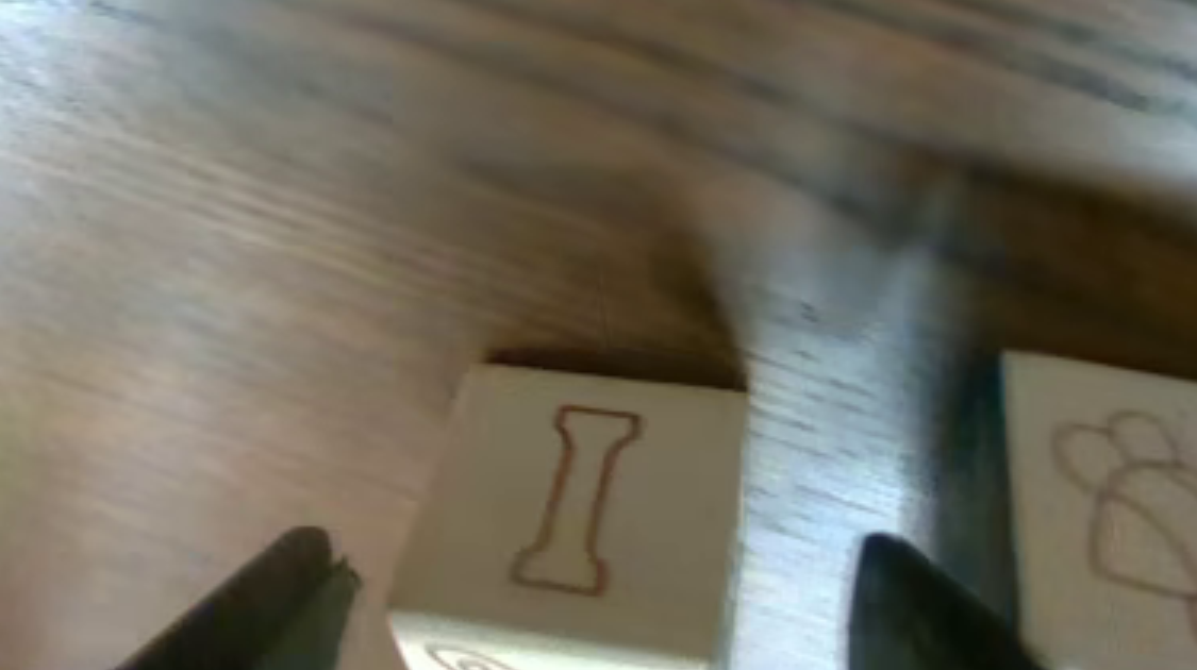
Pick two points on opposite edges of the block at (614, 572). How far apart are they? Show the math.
Actual size ≈ 3.0 cm
Opposite edges: (408, 551), (729, 585)
Size in pixels = √((729 - 408)² + (585 - 551)²) = 323 px
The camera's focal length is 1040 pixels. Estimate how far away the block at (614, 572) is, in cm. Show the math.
Depth = focal length × actual size / size in pixels = 1040 × 3.0 / 323 = 9.7 cm
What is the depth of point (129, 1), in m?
0.091
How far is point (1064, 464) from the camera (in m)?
0.087
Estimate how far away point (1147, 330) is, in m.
0.090
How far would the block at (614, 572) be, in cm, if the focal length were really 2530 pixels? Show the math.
Depth = focal length × actual size / size in pixels = 2530 × 3.0 / 323 = 23.5 cm
